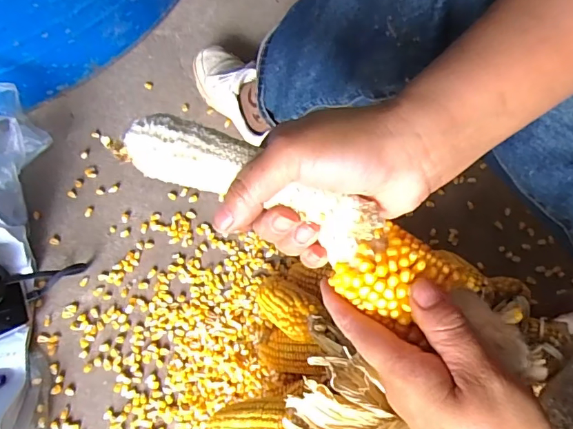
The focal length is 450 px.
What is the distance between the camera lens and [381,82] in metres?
0.404

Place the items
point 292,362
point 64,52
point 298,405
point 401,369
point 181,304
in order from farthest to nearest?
point 64,52 > point 181,304 > point 292,362 > point 298,405 > point 401,369

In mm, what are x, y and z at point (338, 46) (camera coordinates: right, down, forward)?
(50, -164, 437)

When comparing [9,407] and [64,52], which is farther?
[64,52]

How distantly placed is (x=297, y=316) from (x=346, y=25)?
11.92 inches

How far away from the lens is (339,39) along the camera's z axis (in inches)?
16.95

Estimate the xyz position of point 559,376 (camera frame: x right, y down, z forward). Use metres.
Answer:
(0.241, 0.143, 0.396)

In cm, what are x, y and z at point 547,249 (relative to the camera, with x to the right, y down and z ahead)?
(38.1, 5.1, 65.6)

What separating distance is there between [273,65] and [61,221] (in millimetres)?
399

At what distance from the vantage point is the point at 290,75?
48.8 centimetres

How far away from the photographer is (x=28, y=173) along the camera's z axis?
68.2cm

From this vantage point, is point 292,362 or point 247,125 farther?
point 247,125

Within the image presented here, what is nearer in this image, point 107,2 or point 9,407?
point 9,407

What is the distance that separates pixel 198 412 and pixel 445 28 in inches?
20.22

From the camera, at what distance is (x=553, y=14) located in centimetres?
22.6

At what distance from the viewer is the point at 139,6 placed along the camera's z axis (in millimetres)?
752

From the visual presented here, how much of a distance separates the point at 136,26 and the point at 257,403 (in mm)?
647

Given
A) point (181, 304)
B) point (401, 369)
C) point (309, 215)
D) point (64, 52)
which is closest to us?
point (401, 369)

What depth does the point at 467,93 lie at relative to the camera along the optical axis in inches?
8.70

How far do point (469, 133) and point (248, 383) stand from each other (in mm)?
461

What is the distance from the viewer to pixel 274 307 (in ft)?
1.748

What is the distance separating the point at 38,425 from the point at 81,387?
0.063 metres

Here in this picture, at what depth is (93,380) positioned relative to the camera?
0.590m
